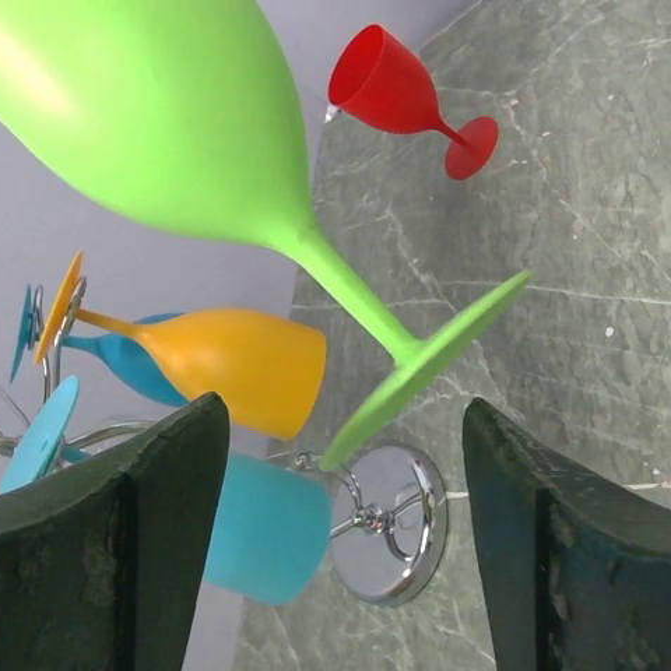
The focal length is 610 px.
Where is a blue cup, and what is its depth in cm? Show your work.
Pixel: (269, 538)
Edge pixels: (255, 601), (284, 470)
Span in pixels = √((284 - 255)² + (601 - 470)²) = 134 px
Actual span ≈ 7.8 cm
Depth = focal length × actual span / span in pixels = 610 × 7.8 / 134 = 35.5 cm
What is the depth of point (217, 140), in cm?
15.6
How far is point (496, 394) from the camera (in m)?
0.53
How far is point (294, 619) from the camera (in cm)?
63.8
